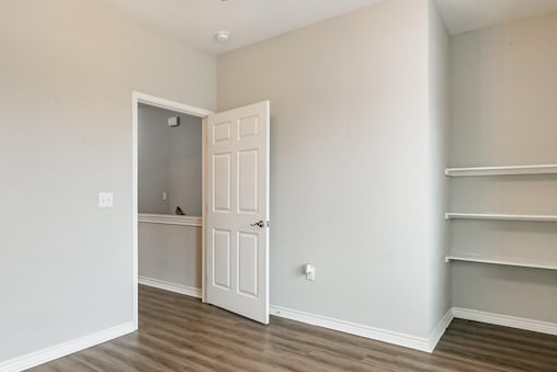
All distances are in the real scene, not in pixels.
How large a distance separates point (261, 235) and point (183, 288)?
1.52m

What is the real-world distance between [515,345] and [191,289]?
3093 mm

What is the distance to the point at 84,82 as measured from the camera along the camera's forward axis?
9.08ft

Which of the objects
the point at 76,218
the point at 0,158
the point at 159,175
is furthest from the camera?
the point at 159,175

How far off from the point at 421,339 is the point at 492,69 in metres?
2.45

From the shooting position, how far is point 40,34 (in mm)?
2500

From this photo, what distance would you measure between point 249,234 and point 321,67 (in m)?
1.64

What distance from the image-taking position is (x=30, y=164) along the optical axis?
242cm

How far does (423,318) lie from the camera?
9.33ft

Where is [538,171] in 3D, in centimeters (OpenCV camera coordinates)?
(213, -11, 320)

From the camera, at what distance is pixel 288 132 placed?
3.53 meters

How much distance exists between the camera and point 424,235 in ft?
9.32

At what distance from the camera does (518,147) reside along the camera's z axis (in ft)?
11.1

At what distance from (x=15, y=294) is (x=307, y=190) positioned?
2367 millimetres

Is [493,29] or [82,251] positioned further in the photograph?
[493,29]

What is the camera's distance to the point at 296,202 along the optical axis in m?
3.46

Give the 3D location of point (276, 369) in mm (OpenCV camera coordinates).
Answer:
(-15, 1225, 2455)

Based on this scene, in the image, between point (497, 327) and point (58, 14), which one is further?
point (497, 327)

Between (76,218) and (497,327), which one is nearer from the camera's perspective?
(76,218)

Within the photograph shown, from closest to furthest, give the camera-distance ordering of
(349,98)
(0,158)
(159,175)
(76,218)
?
(0,158) → (76,218) → (349,98) → (159,175)

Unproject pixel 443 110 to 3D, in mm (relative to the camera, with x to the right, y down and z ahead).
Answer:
(1435, -659, 3373)

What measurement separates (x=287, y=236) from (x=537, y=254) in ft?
6.98

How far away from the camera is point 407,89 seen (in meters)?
2.93
